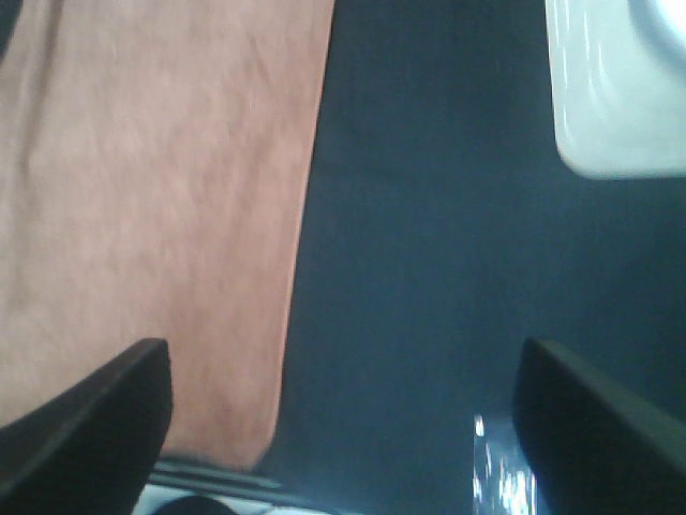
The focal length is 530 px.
> Between point x=257, y=134 and point x=474, y=412, how far is it in centimetres?
28.2
> Compared with point x=61, y=35, is point x=474, y=412 closer to the camera? (yes/no)
Yes
> If you measured straight from point x=165, y=225 to point x=61, y=35 with a ruler, what would you get in centimetres?
21.2
> Can you tell how far point x=165, y=225 is from the camera in centimetres?
44.7
